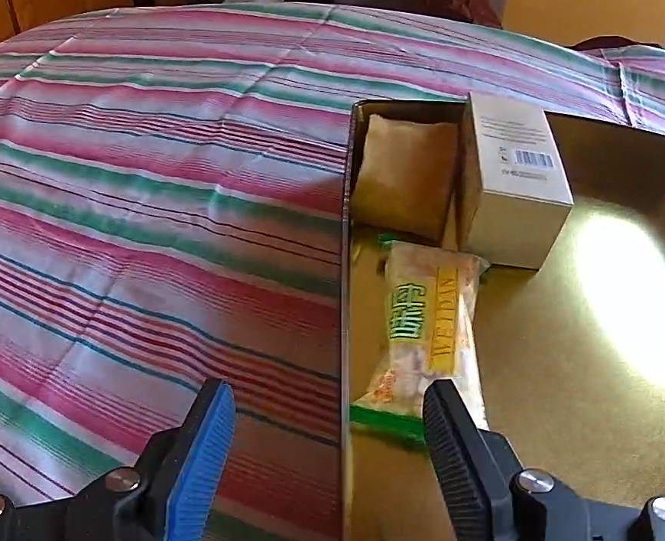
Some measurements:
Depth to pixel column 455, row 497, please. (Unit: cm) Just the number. 8.6
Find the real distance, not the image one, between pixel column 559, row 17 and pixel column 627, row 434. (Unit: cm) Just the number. 93.2
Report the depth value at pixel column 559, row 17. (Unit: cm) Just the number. 80.9
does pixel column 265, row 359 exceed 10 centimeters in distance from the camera Yes
